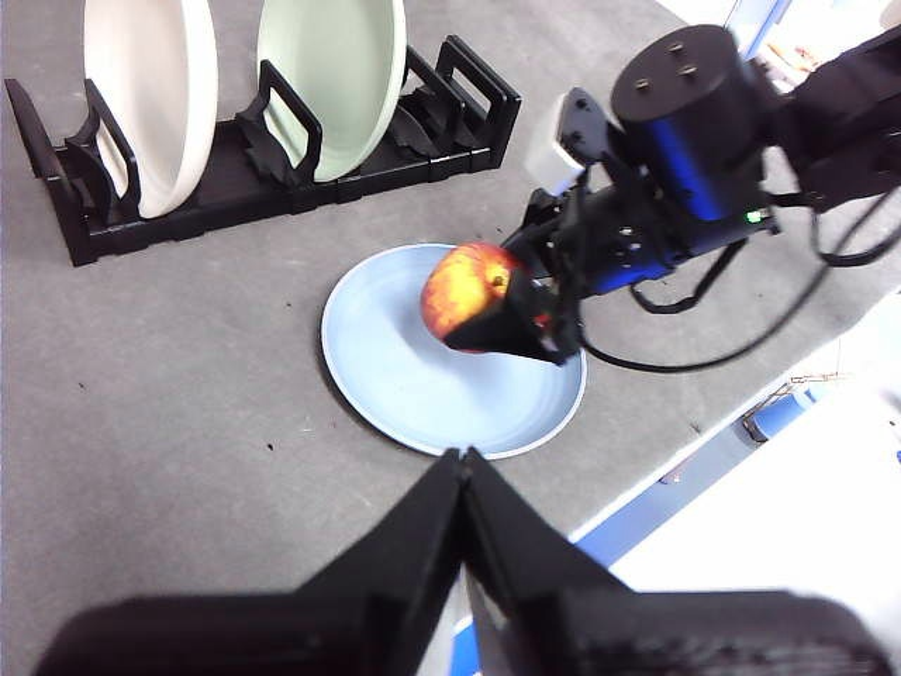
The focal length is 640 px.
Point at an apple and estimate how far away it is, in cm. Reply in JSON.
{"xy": [470, 278], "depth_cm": 41.2}
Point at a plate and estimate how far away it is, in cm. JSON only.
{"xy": [437, 397], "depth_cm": 45.5}
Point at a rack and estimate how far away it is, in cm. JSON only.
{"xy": [442, 134], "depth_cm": 61.4}
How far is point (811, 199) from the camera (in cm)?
32.4
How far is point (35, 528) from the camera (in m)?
0.35
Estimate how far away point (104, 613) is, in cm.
5.6
